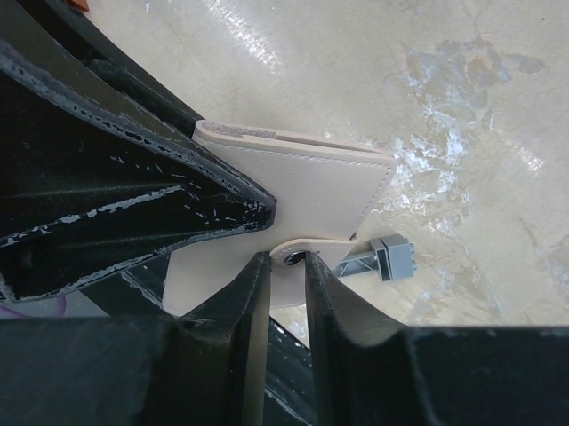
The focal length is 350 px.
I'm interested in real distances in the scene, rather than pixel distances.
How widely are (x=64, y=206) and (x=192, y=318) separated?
0.142 ft

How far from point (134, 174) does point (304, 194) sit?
0.185 feet

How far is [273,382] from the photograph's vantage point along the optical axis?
1.199ft

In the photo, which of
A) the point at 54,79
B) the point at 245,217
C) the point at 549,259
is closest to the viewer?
the point at 54,79

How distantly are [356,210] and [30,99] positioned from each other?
10.4 cm

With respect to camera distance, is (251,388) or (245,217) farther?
(245,217)

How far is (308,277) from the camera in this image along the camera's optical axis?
11.8 centimetres

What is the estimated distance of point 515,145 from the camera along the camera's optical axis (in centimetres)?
31.0

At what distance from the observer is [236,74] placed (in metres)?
0.307

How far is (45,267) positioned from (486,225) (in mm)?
341

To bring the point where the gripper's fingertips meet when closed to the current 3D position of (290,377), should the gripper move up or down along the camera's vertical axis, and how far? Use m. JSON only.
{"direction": "down", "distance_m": 0.149}

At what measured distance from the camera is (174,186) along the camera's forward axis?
9.8 cm

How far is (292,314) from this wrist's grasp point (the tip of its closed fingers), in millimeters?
219

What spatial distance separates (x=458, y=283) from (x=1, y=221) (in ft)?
1.156

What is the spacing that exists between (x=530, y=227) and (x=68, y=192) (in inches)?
14.47

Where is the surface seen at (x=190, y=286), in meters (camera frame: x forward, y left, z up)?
(0.151, 0.044, -0.029)

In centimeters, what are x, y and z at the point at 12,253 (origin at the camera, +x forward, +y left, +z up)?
(8.8, 7.1, -0.9)

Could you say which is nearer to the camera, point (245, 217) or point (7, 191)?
point (7, 191)

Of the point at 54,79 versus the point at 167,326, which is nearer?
the point at 167,326

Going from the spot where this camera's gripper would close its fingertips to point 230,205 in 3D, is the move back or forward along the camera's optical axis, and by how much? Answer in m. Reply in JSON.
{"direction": "back", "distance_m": 0.038}

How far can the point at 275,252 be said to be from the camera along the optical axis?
0.140m

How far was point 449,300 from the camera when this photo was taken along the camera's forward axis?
1.127 ft

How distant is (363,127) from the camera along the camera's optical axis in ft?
1.024

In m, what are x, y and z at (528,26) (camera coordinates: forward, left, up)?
(0.289, -0.198, 0.161)

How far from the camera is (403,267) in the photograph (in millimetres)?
305

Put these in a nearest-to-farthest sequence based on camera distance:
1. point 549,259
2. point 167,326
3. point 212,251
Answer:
1. point 167,326
2. point 212,251
3. point 549,259

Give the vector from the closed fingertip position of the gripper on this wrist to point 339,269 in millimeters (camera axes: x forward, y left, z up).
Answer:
(172, -45, -29)
